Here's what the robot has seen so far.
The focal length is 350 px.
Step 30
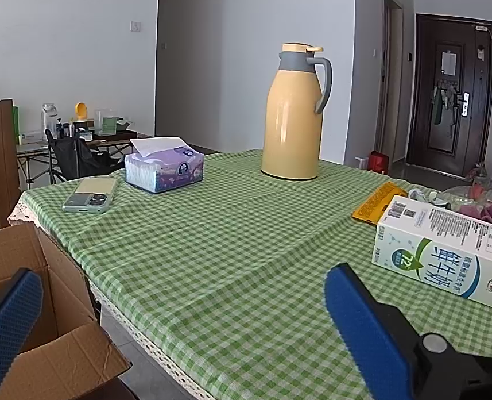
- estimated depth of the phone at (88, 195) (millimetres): 572
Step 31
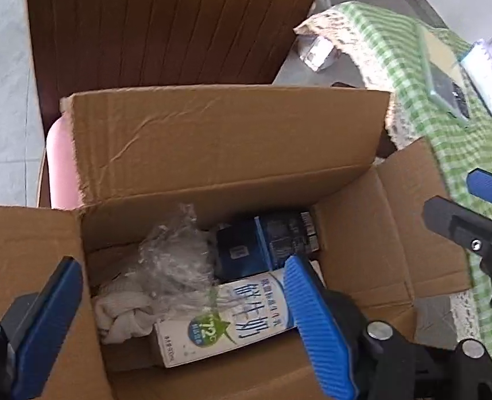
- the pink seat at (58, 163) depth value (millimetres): 394
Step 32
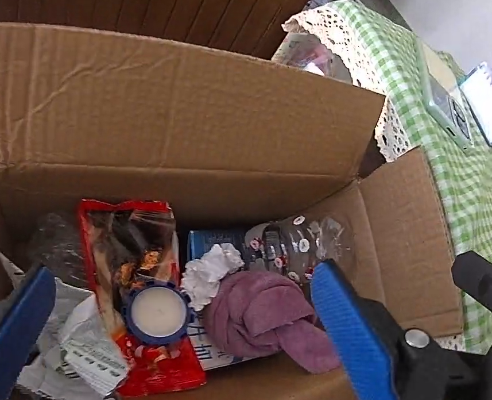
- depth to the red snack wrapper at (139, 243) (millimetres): 260
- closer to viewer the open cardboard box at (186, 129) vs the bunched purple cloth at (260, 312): open cardboard box
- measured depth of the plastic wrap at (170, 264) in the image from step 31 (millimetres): 319
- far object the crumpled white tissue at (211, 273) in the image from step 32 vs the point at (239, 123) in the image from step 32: crumpled white tissue at (211, 273) in the image from step 32
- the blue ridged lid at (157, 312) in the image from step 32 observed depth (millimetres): 251
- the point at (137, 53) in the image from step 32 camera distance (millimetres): 176
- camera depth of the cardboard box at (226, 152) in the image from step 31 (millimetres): 270
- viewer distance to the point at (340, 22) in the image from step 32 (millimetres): 335
